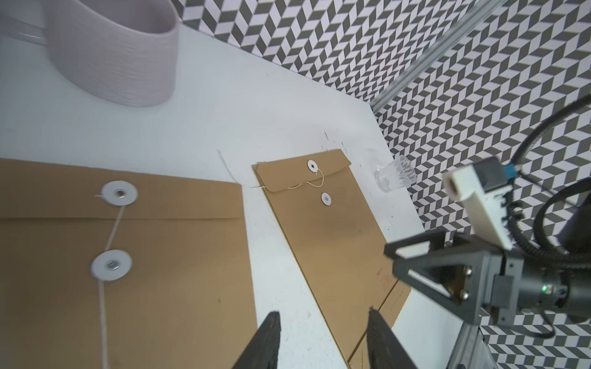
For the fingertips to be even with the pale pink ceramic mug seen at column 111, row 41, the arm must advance 15.6 centimeters.
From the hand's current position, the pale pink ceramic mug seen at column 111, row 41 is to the left.
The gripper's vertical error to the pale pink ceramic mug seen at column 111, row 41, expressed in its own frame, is 12.1 centimeters up.
